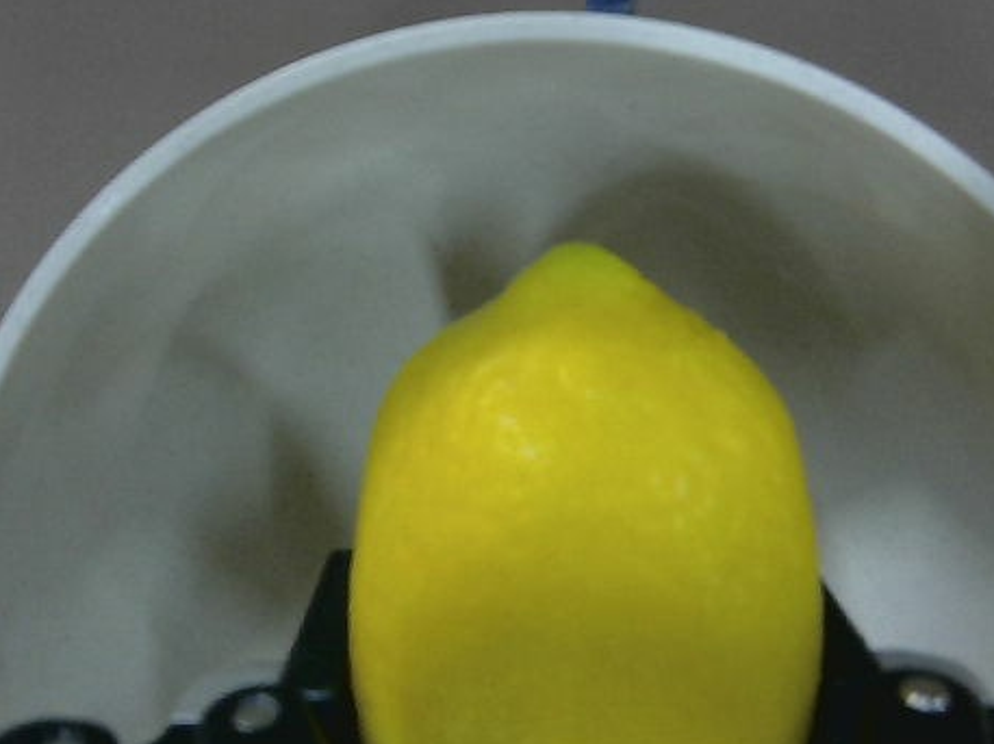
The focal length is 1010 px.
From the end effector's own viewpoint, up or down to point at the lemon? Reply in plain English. Up, in its own frame.
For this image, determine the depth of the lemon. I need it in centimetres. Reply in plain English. Around 11.3cm.
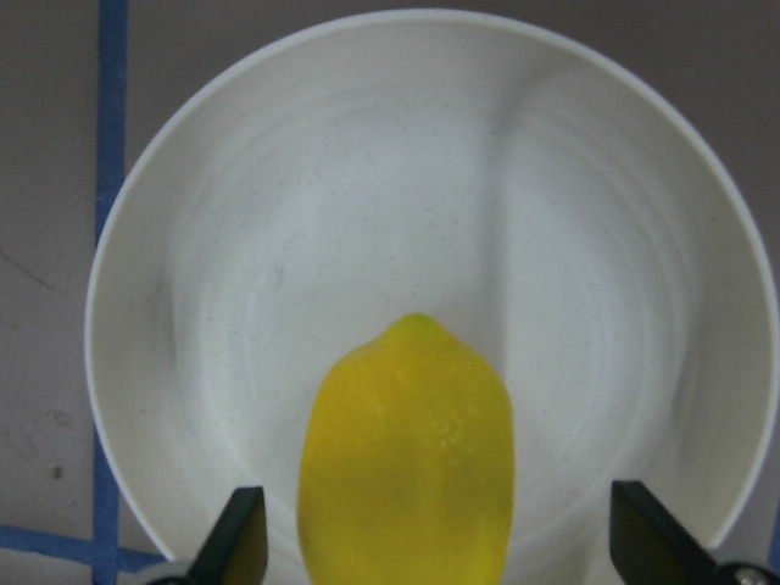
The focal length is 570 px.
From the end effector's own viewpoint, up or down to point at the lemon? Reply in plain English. Up, in its own frame.
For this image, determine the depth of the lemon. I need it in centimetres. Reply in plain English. Around 13.4cm.
